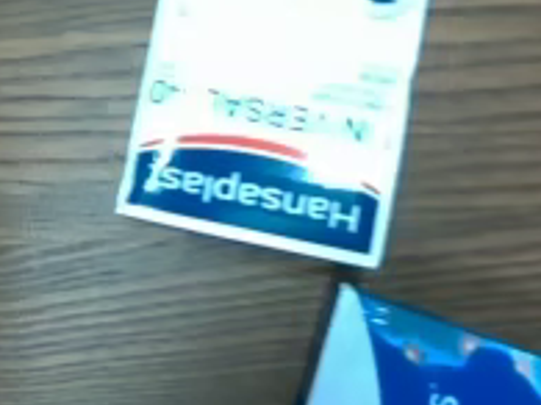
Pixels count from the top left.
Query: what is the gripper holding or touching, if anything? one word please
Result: nothing
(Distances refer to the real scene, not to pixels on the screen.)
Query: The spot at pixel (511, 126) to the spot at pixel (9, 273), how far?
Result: 17.6 centimeters
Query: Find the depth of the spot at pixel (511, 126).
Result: 31.6 centimeters
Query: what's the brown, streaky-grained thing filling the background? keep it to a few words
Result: a wood-grain surface
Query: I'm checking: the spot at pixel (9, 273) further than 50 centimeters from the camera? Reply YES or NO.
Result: NO
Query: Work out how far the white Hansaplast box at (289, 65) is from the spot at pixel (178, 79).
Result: 3.4 centimeters
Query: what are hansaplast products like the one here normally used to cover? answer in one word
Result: wounds
